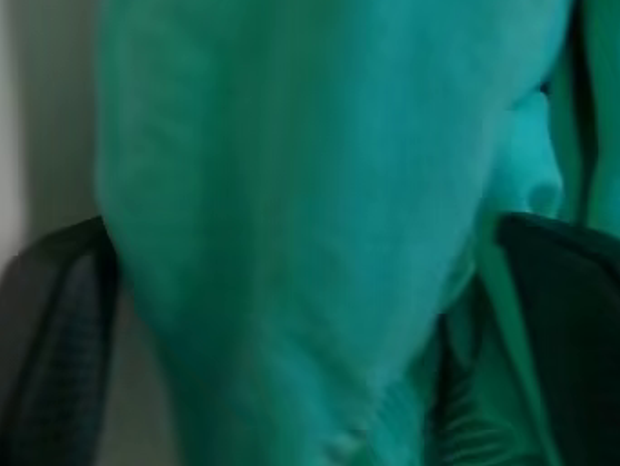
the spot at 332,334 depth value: 8 cm
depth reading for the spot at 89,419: 7 cm
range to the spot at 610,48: 12 cm
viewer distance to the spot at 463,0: 7 cm
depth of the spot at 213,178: 8 cm
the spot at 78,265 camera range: 8 cm
